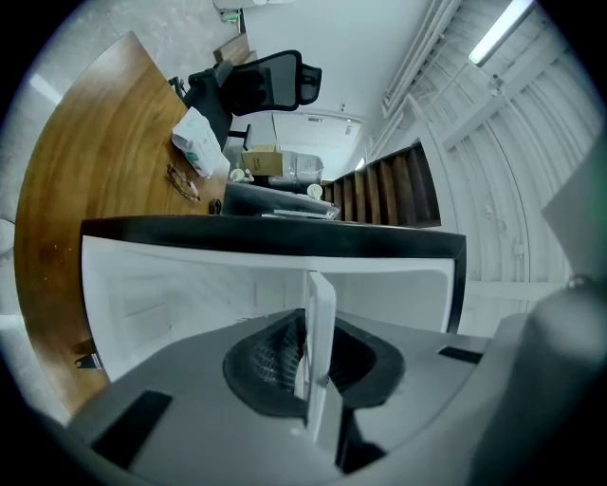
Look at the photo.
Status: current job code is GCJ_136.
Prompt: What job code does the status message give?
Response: The current job code is GCJ_136.

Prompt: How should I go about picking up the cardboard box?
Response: Support it from underneath with a steady grip, since its contents and weight can't be seen.

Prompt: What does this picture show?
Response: It shows a fisheye view of an office-like room with a wooden desk and a black chair, seen from behind a grey gripper.

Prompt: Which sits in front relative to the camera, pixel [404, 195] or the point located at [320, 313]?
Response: point located at [320, 313]

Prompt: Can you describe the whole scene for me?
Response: This is a wide, sideways fisheye view of an indoor workspace with a curved-looking wooden desk, a black mesh-backed office chair and a cardboard box. A large white surface with a dark edge crosses the view, with grey gripper parts in front of it. White walls, a ceiling with exposed pipes and a bright light fill the background.

